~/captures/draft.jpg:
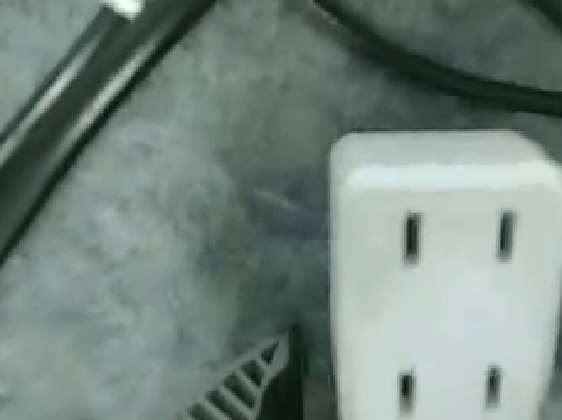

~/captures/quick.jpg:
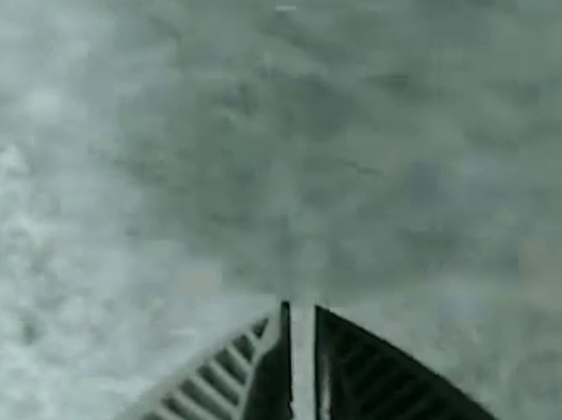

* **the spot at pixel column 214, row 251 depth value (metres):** 0.112
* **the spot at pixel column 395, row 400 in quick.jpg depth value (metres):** 0.099
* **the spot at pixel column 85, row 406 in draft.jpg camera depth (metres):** 0.106
